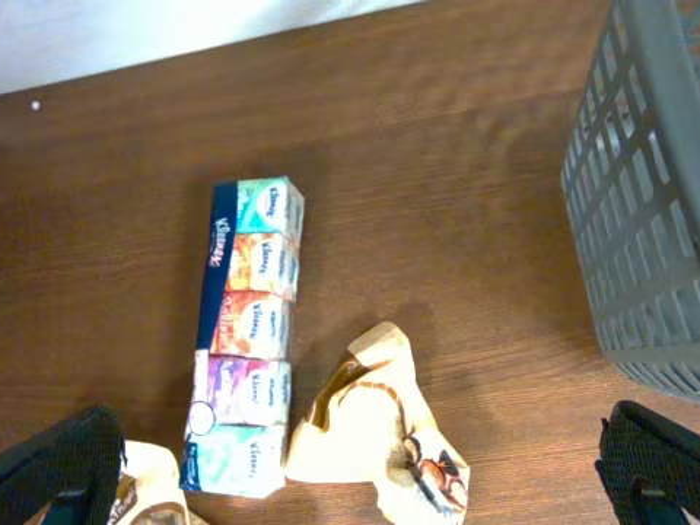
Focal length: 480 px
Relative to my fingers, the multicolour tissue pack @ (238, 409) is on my left.
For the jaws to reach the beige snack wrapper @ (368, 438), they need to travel 0.005 m left, 0.223 m down and 0.210 m forward.
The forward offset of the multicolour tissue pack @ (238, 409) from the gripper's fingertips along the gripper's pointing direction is 0.217 m.
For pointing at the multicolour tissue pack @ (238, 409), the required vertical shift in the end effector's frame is down.
